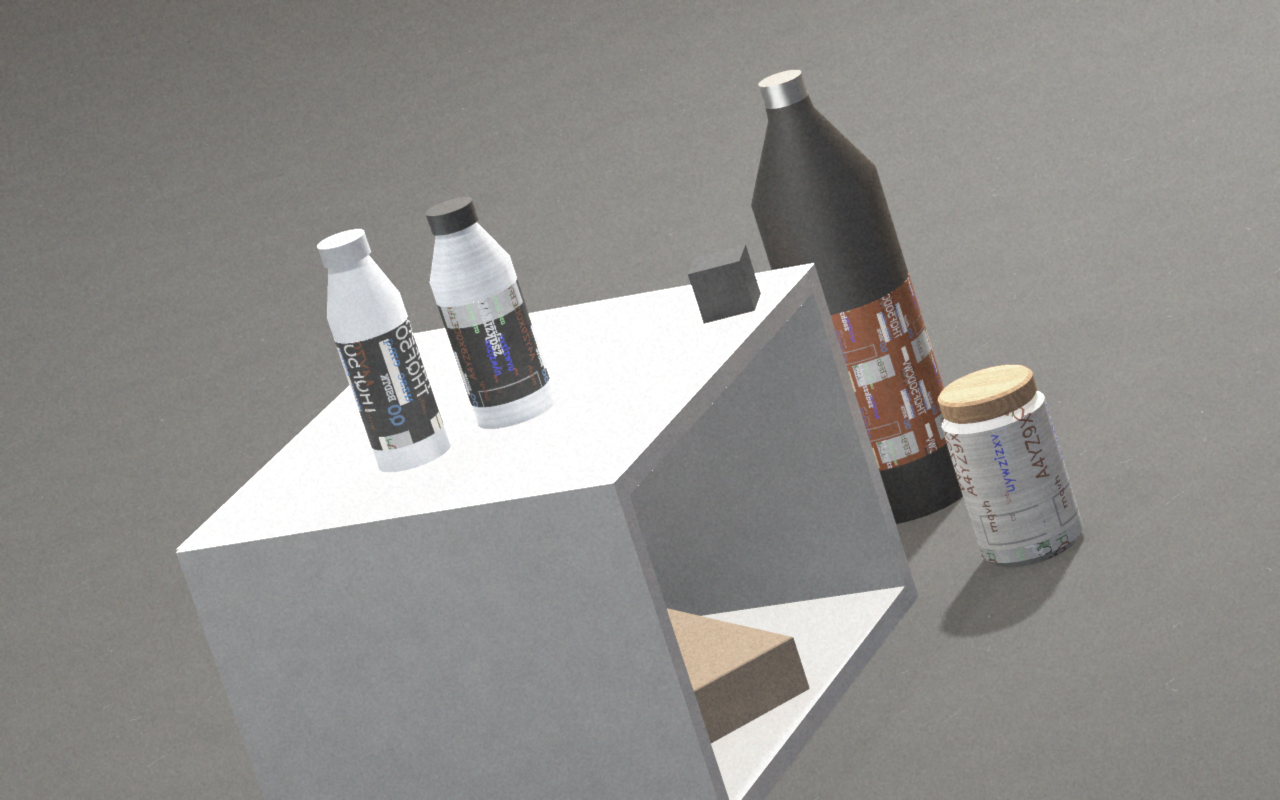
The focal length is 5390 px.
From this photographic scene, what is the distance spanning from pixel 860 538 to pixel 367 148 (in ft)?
5.60

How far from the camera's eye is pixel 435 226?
10.789 feet

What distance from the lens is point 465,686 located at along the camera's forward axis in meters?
3.24

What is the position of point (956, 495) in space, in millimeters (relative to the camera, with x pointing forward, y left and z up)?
(3661, -215, -65)

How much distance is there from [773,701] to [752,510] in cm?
19.5

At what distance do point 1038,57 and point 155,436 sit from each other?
2.805ft

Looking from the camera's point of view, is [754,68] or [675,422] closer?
[675,422]

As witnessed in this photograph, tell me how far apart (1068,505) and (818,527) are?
0.535ft

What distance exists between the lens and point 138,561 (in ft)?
13.46

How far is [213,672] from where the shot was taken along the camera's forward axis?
3802mm

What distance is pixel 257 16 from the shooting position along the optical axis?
5831mm

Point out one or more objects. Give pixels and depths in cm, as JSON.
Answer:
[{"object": "jar", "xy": [1009, 466], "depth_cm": 347.4}, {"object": "bottle", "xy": [860, 288], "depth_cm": 360.4}]

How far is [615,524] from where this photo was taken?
3.15 m

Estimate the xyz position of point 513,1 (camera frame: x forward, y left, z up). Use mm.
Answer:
(5517, 129, 408)

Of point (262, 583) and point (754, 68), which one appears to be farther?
point (754, 68)

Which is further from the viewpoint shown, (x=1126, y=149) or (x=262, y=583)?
(x=1126, y=149)

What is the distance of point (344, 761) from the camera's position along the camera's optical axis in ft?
10.80

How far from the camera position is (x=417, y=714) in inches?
128.30
